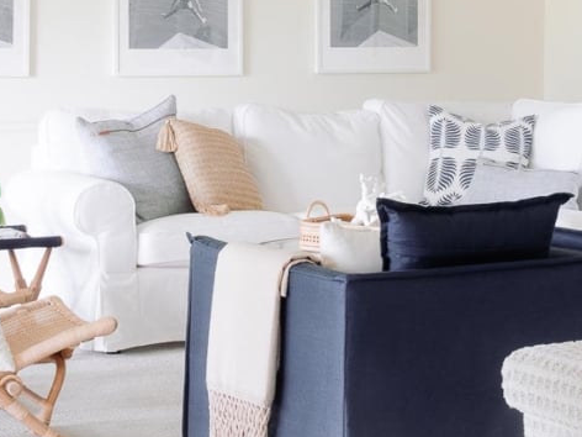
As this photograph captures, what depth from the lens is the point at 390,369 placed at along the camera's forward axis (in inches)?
133

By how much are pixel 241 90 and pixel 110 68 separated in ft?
2.50

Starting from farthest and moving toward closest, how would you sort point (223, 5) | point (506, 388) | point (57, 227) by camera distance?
point (223, 5) > point (57, 227) > point (506, 388)

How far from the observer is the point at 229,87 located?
7.51 metres

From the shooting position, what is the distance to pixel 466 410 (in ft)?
11.5

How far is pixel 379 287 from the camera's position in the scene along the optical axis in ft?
10.9

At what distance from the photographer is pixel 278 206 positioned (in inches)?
261

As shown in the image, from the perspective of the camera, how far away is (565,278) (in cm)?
362

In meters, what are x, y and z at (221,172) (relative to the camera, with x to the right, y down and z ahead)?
(-0.31, -0.20, 6.23)

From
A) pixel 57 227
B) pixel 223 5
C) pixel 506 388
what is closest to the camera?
pixel 506 388

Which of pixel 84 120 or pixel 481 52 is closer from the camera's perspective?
pixel 84 120

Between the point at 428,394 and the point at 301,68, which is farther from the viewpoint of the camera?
the point at 301,68

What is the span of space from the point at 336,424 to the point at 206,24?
434 centimetres

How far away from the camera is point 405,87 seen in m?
8.05

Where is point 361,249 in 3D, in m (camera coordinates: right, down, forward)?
(0.17, 0.08, 3.49)

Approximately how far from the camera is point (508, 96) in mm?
8413

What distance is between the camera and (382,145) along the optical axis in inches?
276

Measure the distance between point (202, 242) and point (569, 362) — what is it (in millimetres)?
2255

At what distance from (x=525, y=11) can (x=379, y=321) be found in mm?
5386

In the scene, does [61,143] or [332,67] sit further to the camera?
[332,67]

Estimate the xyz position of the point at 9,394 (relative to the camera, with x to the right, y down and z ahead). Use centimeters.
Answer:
(-80, 50, 403)

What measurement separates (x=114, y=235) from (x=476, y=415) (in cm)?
251

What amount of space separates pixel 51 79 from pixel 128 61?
422 millimetres
